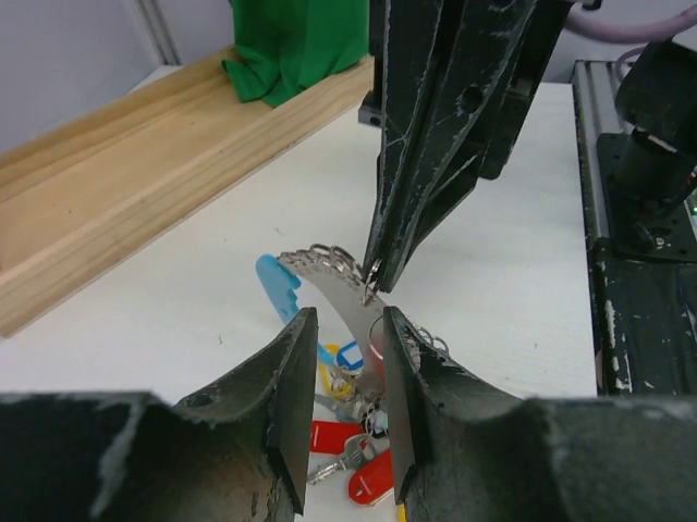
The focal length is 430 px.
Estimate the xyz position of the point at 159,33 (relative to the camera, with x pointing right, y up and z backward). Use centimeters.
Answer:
(-36.0, 41.8, -77.2)

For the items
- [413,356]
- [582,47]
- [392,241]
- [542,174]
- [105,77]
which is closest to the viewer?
[413,356]

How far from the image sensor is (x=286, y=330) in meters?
0.119

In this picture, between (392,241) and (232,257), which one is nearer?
(392,241)

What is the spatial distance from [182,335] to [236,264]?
8.8cm

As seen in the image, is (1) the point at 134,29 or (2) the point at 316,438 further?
(1) the point at 134,29

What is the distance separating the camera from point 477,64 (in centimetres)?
14.2

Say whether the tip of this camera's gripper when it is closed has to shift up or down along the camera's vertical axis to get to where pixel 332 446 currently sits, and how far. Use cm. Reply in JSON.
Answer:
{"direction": "down", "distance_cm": 11.3}

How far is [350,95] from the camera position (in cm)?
59.6

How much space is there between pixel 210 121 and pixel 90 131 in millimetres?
156

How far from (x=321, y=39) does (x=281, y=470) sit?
60.2 cm

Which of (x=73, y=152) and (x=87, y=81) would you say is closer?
(x=73, y=152)

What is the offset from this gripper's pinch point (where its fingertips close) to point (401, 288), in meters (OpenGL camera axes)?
(0.045, -0.007, -0.241)

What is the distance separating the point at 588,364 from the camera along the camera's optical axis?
328 mm

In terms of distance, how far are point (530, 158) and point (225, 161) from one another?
0.357m

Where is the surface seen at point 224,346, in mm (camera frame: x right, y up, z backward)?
(-113, -75, -367)

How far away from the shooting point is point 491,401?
69 mm

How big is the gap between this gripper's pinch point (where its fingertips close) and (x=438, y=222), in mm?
73

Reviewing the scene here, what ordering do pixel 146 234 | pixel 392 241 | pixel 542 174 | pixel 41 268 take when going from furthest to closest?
pixel 542 174 → pixel 146 234 → pixel 41 268 → pixel 392 241

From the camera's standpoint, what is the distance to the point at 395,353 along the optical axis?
103mm

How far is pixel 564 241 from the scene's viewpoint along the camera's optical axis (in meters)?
0.412

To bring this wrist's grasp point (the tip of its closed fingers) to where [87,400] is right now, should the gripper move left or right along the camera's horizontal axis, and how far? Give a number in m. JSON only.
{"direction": "left", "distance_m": 0.019}

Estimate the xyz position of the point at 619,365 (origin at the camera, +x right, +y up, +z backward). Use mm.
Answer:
(203, -81, -323)

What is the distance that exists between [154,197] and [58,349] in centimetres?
16.8

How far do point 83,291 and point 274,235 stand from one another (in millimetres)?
198

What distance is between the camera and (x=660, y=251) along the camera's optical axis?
38.1 centimetres

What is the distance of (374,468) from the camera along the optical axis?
281mm
